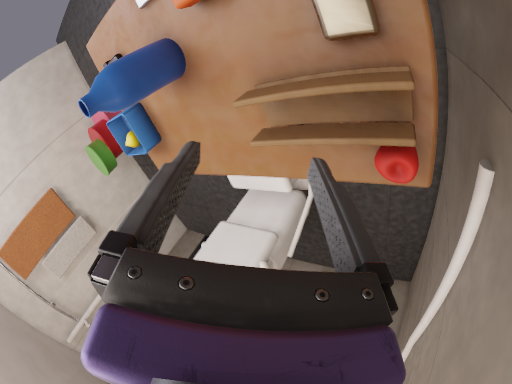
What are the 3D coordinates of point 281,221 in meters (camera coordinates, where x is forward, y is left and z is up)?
(1.085, -0.121, -0.140)

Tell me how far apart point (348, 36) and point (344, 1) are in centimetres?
3.4

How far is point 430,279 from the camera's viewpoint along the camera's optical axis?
821mm

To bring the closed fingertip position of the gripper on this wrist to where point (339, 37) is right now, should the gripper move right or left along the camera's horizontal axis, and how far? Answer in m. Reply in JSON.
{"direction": "right", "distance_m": 0.077}

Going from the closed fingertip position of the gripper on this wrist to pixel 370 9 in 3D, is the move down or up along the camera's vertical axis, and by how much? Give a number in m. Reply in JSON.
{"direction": "up", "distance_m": 0.131}

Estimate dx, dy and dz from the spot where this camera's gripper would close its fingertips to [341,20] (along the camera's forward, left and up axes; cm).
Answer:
(-1.2, -7.6, 12.8)

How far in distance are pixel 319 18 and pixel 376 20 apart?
0.172 ft

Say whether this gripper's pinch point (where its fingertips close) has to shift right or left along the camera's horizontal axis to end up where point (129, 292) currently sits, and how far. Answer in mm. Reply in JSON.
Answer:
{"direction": "left", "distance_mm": 32}

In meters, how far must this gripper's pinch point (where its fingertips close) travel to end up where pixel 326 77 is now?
0.11

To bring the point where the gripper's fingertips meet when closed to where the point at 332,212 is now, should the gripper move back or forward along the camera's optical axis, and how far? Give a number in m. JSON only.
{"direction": "back", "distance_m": 0.052}

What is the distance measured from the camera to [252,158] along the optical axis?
368 millimetres

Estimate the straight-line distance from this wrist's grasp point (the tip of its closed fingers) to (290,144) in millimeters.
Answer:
83

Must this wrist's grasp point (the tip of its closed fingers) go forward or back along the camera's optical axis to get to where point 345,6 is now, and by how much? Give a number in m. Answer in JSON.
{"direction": "back", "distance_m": 0.024}

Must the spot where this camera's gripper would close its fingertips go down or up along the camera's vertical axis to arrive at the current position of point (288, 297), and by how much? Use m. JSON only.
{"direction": "down", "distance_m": 0.052}

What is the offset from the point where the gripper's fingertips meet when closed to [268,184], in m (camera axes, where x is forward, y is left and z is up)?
(0.934, -0.060, 0.012)

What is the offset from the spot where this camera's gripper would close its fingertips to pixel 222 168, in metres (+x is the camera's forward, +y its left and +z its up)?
(0.262, 0.063, 0.020)

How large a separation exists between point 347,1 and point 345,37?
3.6cm

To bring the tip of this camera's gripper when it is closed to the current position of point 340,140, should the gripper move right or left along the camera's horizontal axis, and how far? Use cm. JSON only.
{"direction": "right", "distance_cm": 8.0}

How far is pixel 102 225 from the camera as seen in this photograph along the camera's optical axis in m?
2.26

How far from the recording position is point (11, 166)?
1.33m
